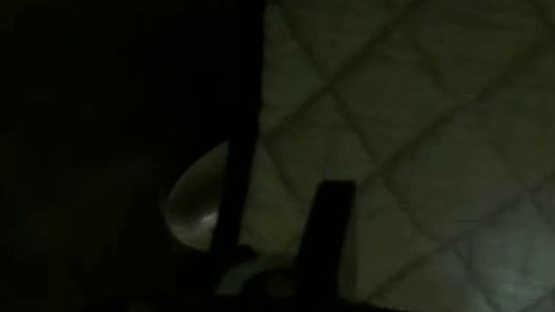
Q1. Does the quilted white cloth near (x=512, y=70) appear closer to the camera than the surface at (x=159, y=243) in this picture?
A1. Yes.

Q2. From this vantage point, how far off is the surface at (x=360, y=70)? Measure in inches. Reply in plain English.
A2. The surface at (x=360, y=70) has a depth from the camera of 9.1 inches.

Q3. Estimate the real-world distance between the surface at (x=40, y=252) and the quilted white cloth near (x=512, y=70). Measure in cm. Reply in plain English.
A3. A string stretched from the surface at (x=40, y=252) to the quilted white cloth near (x=512, y=70) would measure 13.9 centimetres.

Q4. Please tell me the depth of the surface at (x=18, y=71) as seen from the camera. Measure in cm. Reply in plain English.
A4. The surface at (x=18, y=71) sits 21.4 centimetres from the camera.

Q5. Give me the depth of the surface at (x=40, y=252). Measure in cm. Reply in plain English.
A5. The range from the camera to the surface at (x=40, y=252) is 23.1 centimetres.

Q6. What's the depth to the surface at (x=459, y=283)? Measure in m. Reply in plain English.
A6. The surface at (x=459, y=283) has a depth from the camera of 0.240 metres.

